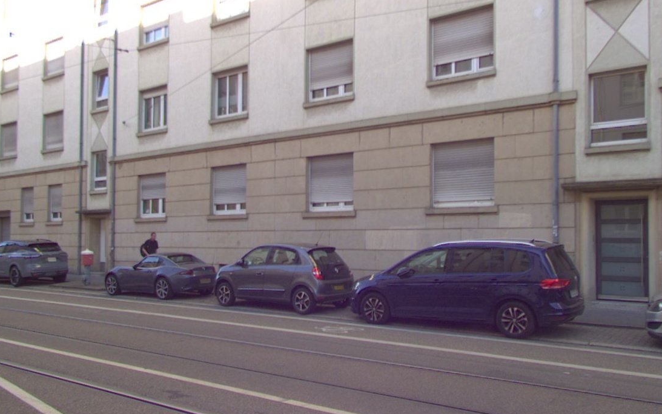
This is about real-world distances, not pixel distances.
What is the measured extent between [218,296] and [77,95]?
15292 millimetres

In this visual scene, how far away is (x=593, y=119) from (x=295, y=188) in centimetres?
842

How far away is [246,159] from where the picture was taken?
64.6 ft

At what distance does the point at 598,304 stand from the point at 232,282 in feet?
27.1

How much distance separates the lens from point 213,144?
67.2ft

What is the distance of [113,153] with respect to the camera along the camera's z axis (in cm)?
2390

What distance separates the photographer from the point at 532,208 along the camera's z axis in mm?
14277

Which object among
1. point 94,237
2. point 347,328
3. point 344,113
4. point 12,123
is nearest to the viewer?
point 347,328

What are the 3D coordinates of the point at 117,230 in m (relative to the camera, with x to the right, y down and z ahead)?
(-8.48, 0.92, 23.65)

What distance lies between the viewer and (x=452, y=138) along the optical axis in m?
15.5

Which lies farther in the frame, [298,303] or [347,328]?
[298,303]

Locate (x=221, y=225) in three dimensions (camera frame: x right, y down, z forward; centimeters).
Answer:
(-368, 59, 2018)

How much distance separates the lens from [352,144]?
56.7ft

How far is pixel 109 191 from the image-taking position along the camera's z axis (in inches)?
948

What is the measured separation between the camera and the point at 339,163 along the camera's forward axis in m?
17.7

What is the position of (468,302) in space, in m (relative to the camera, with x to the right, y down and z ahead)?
(2.42, 1.64, 10.77)

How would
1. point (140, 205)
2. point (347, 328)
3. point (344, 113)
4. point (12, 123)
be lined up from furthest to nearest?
point (12, 123), point (140, 205), point (344, 113), point (347, 328)

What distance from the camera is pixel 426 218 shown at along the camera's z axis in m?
15.8

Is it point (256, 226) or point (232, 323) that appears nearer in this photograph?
point (232, 323)

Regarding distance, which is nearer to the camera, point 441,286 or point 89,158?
point 441,286

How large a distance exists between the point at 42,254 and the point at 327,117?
1136cm

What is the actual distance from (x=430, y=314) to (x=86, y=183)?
18.7 meters

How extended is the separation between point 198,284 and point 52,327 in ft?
19.3
